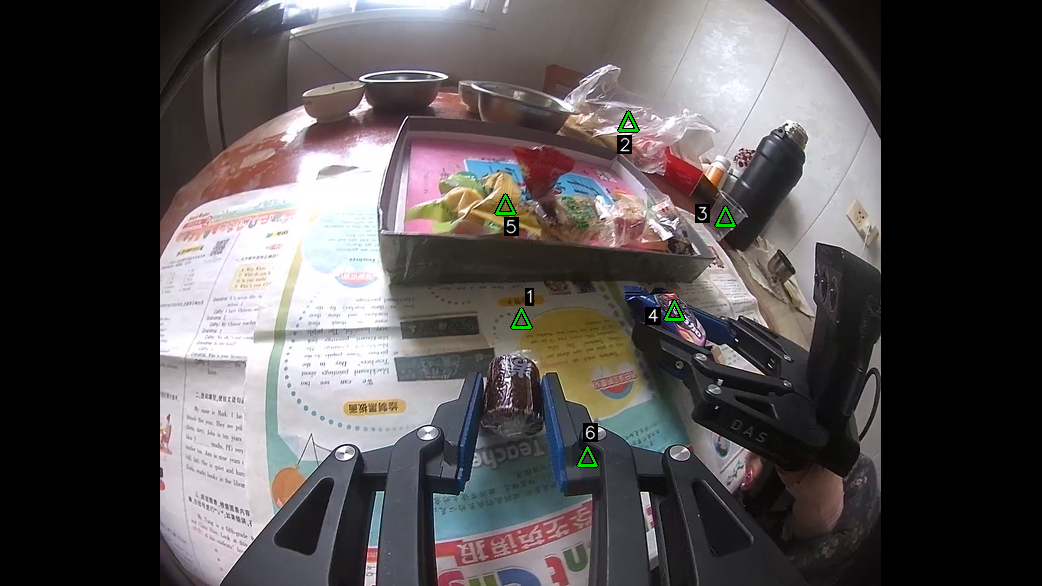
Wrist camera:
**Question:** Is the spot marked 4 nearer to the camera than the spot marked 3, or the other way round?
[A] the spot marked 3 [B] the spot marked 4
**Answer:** B

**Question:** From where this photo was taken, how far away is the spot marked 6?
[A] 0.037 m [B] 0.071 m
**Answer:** B

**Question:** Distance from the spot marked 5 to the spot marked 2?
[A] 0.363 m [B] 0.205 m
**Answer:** A

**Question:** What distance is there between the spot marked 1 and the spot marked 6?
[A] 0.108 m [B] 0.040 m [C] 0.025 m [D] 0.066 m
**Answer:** A

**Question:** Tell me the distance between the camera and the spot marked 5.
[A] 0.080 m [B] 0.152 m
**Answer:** B

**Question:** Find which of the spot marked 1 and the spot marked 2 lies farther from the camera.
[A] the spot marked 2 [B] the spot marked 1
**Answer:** A

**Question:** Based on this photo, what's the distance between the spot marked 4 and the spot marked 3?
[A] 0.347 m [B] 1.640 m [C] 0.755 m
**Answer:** A

